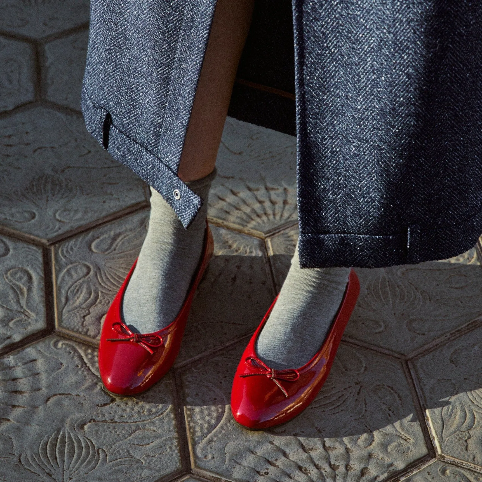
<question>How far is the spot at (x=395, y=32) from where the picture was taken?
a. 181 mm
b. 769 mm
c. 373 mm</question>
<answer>b. 769 mm</answer>
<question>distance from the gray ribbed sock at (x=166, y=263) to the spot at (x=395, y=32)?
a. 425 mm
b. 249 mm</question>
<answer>a. 425 mm</answer>
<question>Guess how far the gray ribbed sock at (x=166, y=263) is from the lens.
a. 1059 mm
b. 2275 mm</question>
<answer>a. 1059 mm</answer>
